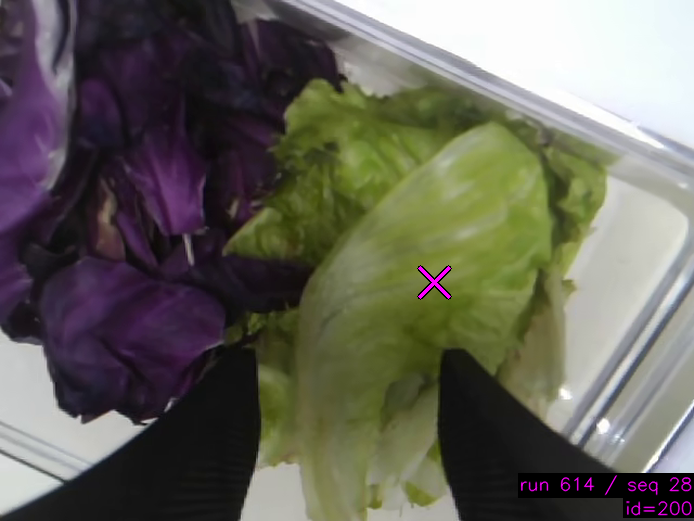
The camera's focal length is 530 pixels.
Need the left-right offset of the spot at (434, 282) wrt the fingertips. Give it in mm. 19 millimeters right
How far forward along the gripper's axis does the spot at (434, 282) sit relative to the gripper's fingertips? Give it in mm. 10 millimeters
